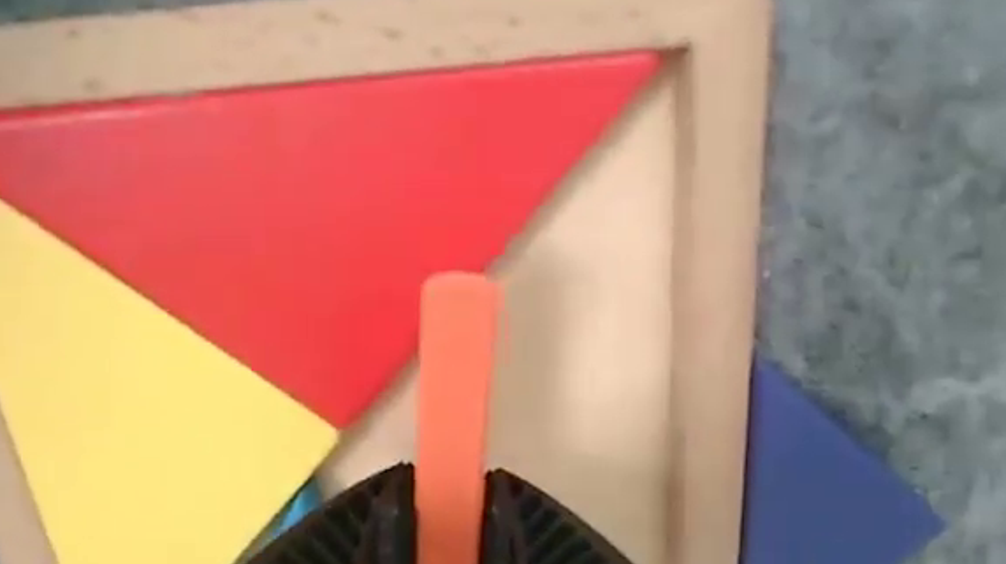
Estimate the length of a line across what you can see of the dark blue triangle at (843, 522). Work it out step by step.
Physical size: about 3.5 cm
Endpoints: (746, 516), (937, 528)
Size in pixels = sqrt((937 - 746)^2 + (528 - 516)^2) = 191 px
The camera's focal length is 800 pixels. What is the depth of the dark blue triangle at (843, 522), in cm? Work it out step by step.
Distance = focal length * physical size / size in pixels = 800 * 3.5 / 191 = 14.7 cm
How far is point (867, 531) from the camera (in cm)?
14.2
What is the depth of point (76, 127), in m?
0.110
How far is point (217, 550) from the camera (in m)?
0.138
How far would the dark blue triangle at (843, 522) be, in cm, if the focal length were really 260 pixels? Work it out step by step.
Distance = focal length * physical size / size in pixels = 260 * 3.5 / 191 = 4.8 cm
